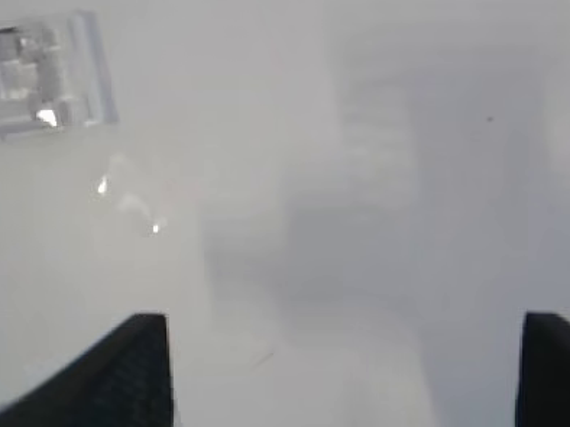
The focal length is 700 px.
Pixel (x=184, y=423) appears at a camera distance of 25.4 cm.
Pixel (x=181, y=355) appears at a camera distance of 25.2 cm.
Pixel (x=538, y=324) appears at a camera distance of 10.9 cm.
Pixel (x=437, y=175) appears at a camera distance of 24.6 cm.
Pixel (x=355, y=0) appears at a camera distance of 24.0 cm.
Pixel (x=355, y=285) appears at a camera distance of 25.0 cm.
